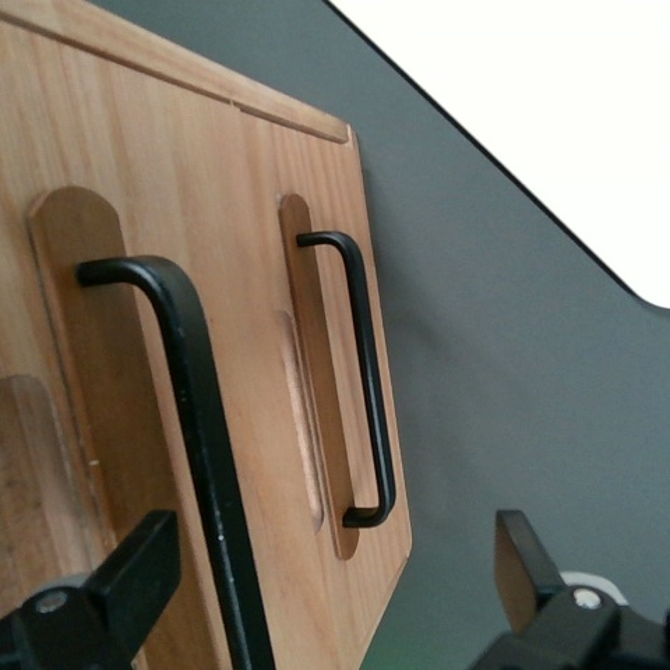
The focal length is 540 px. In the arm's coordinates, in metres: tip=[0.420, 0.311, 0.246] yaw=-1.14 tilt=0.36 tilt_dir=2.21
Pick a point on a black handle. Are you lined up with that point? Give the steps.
Black handle: pixel (360, 517)
Going straight down, the gripper lands at: (477, 338)
Error right in the image ~ -0.044 m
Error up in the image ~ -0.081 m
Image right, in the arm's axes = (cos(yaw), sin(yaw)) = (cos(-1.14), sin(-1.14)) = (0.418, -0.909)
Image up, in the arm's axes = (-sin(yaw), cos(yaw)) = (0.909, 0.418)
Move = error right * image right + error up * image up = -0.044 * (0.418, -0.909) + (-0.081) * (0.909, 0.418) = (-0.092, 0.006) m
Target = tip + move = (0.420, 0.311) + (-0.092, 0.006) = (0.328, 0.317) m
Length of the move = sqrt((-0.092)**2 + 0.006**2) = 0.092 m
Lined up (within 0.02 m)? 0.092 >= 0.02, so no
